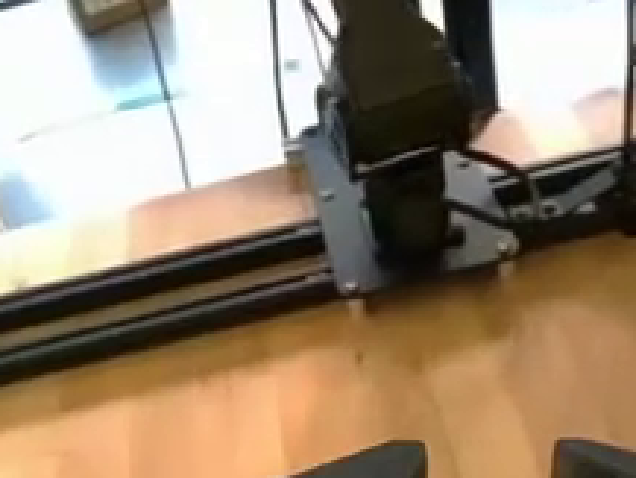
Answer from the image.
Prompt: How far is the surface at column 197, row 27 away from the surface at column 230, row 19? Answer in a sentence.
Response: It's about 0.114 m.

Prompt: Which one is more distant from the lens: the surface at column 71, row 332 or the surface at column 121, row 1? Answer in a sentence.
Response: The surface at column 121, row 1 is further away.

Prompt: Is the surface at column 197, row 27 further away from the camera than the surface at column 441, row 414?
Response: Yes

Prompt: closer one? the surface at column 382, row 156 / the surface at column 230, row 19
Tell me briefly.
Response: the surface at column 382, row 156

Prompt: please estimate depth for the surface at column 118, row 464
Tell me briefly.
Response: Close to 0.630 m.

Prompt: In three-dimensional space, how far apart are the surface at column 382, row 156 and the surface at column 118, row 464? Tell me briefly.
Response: About 0.267 m.

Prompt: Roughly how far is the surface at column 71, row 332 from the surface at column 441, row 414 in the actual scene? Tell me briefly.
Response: 0.300 m

